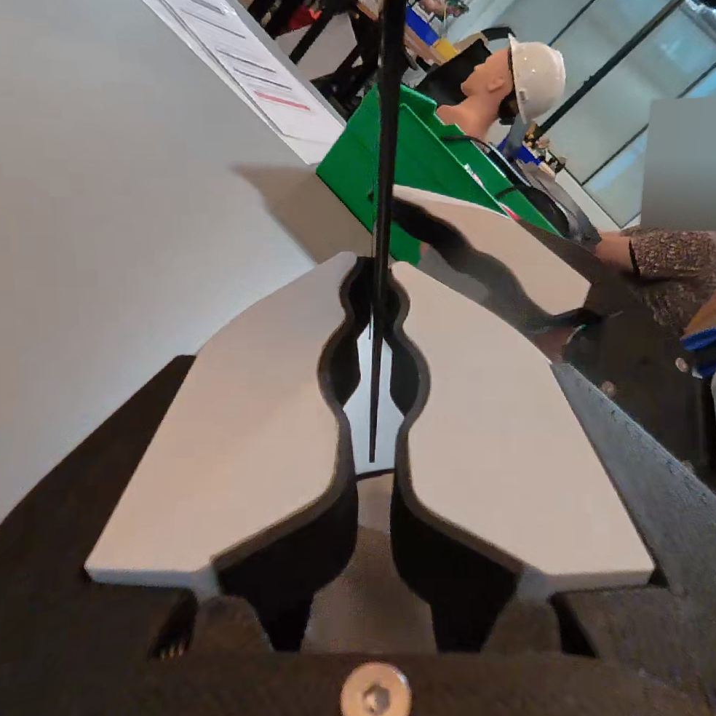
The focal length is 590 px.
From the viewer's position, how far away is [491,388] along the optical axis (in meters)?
0.088

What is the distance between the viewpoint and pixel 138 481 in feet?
0.255

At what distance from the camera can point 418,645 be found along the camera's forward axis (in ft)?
0.810

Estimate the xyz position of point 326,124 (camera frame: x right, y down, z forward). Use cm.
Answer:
(-3.4, -28.0, 66.2)

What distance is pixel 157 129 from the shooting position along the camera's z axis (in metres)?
0.369

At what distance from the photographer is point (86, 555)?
0.070 meters

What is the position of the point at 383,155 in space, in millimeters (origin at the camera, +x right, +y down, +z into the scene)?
(5, -37, 100)

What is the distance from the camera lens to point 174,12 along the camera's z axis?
1.750 ft

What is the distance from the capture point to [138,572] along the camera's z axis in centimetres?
6.8

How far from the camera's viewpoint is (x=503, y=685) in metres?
0.054

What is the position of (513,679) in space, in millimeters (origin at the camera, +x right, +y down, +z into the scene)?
(14, 27, 54)

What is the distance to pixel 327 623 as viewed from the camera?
222mm
